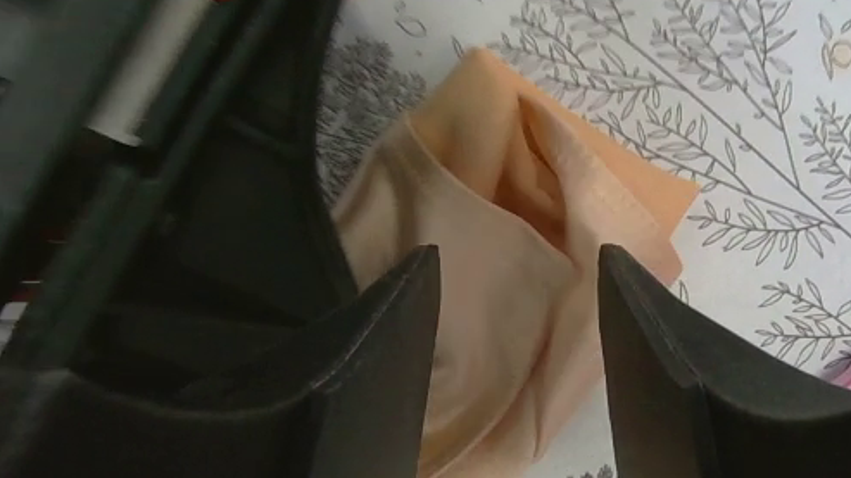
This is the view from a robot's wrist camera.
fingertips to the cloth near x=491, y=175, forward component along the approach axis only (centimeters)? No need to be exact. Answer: Approximately 3 centimeters.
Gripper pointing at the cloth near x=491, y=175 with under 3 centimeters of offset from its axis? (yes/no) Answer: Yes.
